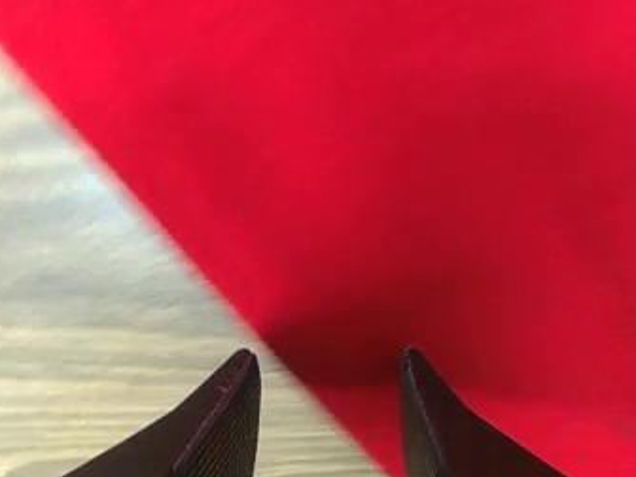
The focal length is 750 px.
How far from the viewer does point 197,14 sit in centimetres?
13.3

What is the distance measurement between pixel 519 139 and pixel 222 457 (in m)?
0.073

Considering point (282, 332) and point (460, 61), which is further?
point (282, 332)

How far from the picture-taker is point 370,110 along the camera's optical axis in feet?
0.440

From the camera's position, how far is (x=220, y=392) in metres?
0.119

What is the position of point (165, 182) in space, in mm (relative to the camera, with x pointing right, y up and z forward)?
(-30, 11, 150)

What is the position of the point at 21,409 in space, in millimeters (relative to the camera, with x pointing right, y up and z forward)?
(-76, -44, 193)

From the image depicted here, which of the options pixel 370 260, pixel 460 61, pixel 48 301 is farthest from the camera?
pixel 48 301

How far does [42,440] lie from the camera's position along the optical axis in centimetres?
19.6

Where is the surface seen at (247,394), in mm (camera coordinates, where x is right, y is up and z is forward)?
(-12, -27, 127)

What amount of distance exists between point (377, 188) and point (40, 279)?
0.270 ft

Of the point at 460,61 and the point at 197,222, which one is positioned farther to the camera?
the point at 197,222

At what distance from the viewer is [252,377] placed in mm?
135

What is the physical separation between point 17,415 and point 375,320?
0.103m

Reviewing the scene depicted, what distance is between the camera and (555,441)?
0.503 feet

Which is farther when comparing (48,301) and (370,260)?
(48,301)

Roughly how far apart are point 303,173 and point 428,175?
0.024m

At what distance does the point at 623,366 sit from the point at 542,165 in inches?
1.75

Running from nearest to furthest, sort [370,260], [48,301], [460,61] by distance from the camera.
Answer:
[460,61]
[370,260]
[48,301]

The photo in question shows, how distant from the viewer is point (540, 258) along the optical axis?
0.137 metres

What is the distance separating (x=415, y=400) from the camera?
0.113m

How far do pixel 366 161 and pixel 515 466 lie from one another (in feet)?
0.224

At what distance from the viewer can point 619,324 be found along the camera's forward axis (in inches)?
5.43
